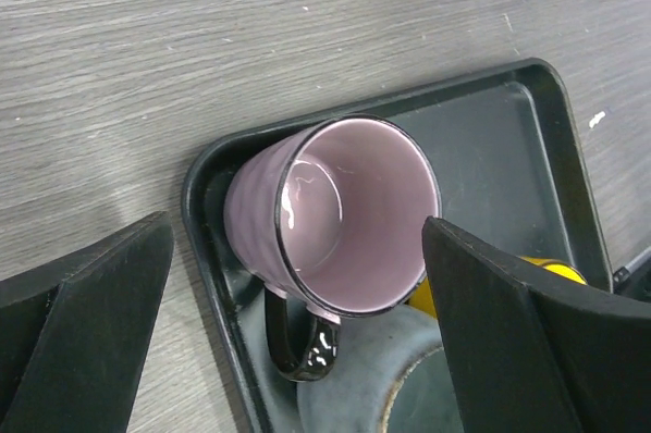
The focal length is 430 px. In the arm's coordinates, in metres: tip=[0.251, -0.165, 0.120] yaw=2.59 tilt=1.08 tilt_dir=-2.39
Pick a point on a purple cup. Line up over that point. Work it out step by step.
Purple cup: at (328, 209)
Spot straight below the gripper: (266, 223)
Error right in the picture ≈ 0.070 m
Error up in the picture ≈ 0.012 m
Picture right, in the arm's axes = (cos(yaw), sin(yaw)) = (cos(2.59), sin(2.59)) = (-0.852, 0.524)
Picture up, in the arm's axes = (-sin(yaw), cos(yaw)) = (-0.524, -0.852)
Move = error right × picture right + error up × picture up = 0.070 × (-0.852, 0.524) + 0.012 × (-0.524, -0.852) = (-0.066, 0.026) m
Target = tip + move = (0.251, -0.165) + (-0.066, 0.026) = (0.185, -0.139) m
Length of the move = √((-0.066)² + 0.026²) = 0.071 m
Lined up before moving (within 0.02 m)? 0.071 ≥ 0.02, so no
